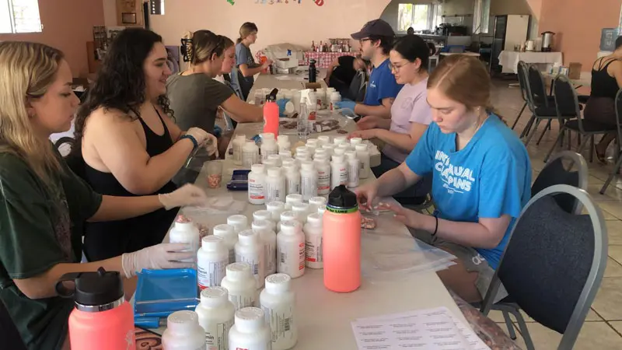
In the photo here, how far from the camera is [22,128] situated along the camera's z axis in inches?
49.5

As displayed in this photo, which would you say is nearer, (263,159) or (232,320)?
(232,320)

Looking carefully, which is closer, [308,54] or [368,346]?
[368,346]

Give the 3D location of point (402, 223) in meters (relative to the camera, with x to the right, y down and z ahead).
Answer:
(0.29, 0.15, 1.62)

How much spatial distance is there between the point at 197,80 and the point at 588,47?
25.3 ft

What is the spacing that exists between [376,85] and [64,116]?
2.81m

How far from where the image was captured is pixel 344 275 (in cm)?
119

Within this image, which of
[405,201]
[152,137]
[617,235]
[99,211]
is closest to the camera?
[99,211]

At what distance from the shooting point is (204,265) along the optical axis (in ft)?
3.58

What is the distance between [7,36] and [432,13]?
41.1 ft

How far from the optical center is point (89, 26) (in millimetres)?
7711

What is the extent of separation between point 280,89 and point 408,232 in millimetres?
2932

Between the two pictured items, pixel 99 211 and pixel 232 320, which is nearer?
pixel 232 320

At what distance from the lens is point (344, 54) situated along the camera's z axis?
773cm

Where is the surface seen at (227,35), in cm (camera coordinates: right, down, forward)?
(-137, -229, 844)

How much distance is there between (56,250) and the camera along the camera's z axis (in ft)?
4.11

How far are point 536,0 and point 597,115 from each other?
532 centimetres

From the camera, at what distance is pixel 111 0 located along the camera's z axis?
8.21 metres

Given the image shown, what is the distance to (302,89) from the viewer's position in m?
4.76

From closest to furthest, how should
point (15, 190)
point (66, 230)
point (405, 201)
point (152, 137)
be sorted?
1. point (15, 190)
2. point (66, 230)
3. point (152, 137)
4. point (405, 201)

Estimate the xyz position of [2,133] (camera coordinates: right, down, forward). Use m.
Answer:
(-0.75, -0.10, 1.25)

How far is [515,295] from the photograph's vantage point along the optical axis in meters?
1.53

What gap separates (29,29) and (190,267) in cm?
597
